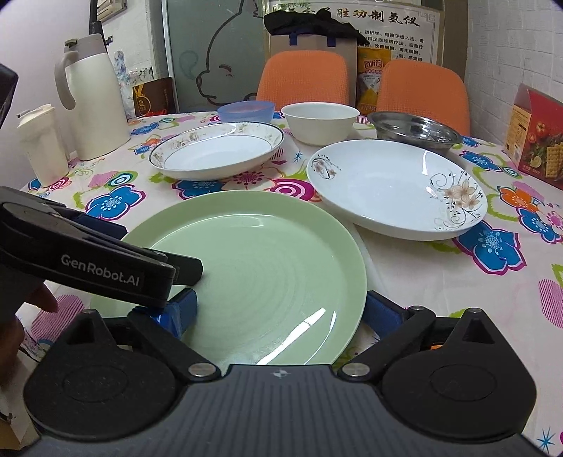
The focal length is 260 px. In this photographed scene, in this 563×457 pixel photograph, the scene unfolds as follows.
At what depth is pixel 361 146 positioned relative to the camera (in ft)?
0.966

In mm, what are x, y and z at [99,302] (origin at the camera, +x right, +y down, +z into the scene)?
(-109, 43, 125)

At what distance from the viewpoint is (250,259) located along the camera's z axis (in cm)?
19.1

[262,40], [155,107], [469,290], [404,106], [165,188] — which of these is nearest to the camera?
[469,290]

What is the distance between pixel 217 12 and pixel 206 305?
5.695ft

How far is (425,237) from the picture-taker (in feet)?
0.549

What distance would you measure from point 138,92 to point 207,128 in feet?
5.012

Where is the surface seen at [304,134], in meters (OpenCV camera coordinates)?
(0.032, -0.132, 0.350)

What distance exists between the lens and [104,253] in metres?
0.082

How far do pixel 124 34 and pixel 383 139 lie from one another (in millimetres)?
2206

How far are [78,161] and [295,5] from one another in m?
1.320

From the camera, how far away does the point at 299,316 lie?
0.497 feet

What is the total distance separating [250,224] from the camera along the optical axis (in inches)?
8.67

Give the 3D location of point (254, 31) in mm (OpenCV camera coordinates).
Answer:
(-155, -1149, 1203)

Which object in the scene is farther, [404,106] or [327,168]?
[404,106]

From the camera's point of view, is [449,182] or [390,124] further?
[390,124]

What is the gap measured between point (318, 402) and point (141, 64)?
86.97 inches

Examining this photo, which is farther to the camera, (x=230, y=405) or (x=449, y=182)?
(x=449, y=182)

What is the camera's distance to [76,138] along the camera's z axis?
15.25 inches

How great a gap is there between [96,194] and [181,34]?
1654 mm

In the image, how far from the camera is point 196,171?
25.2 centimetres

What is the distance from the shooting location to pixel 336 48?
3.265 feet

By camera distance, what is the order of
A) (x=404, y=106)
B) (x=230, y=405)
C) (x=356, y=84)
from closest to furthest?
1. (x=230, y=405)
2. (x=404, y=106)
3. (x=356, y=84)
